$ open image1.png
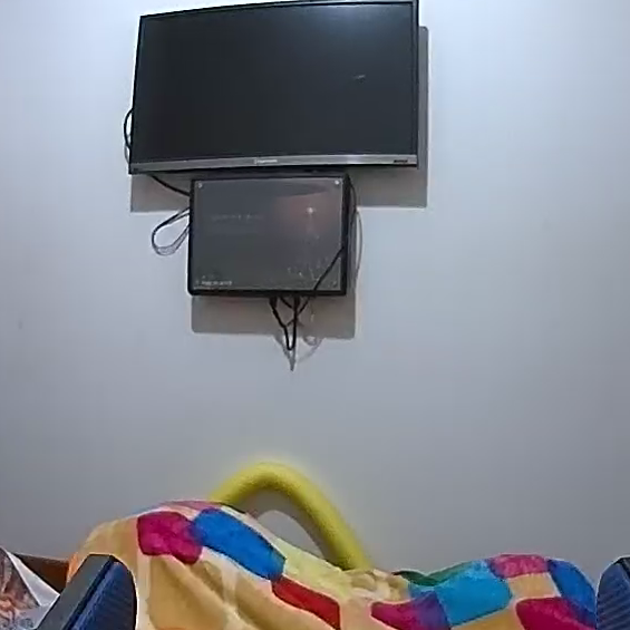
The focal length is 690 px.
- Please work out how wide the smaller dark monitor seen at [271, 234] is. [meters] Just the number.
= 0.39
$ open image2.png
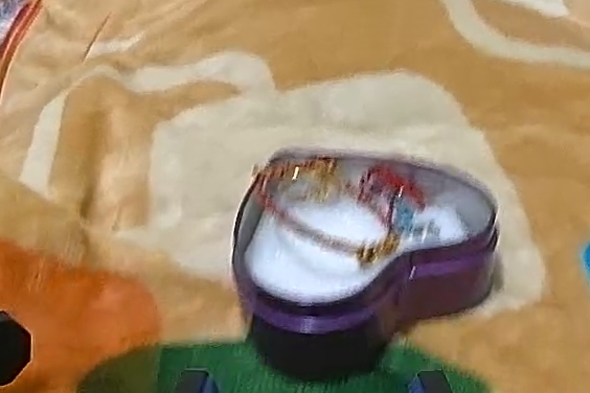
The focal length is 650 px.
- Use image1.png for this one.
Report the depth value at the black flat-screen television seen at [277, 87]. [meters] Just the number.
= 1.57
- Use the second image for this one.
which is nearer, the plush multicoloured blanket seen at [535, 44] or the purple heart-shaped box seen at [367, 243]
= purple heart-shaped box
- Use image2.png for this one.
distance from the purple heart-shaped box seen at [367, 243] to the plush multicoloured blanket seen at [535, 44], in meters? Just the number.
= 0.20
